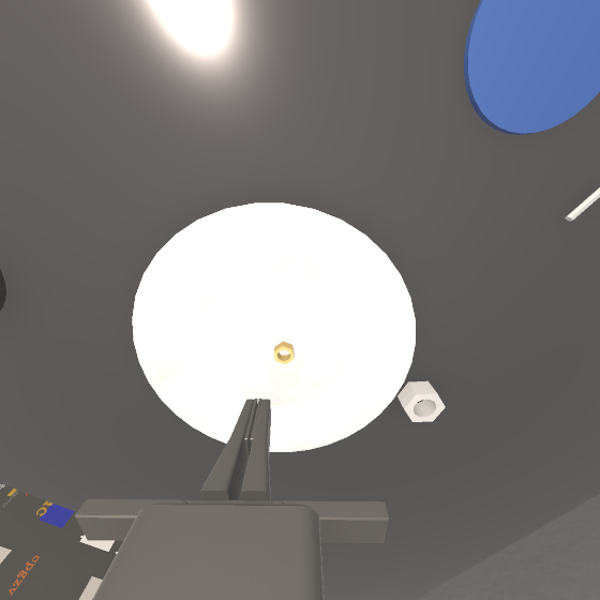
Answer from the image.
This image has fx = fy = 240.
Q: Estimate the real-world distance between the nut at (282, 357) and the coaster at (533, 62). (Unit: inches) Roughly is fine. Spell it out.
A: ten inches
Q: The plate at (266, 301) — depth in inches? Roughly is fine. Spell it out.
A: eight inches
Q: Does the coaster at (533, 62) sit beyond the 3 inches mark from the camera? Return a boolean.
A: true
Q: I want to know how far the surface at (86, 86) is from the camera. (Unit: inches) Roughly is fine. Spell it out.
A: six inches
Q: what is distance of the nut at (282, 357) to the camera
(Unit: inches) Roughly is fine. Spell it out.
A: eight inches
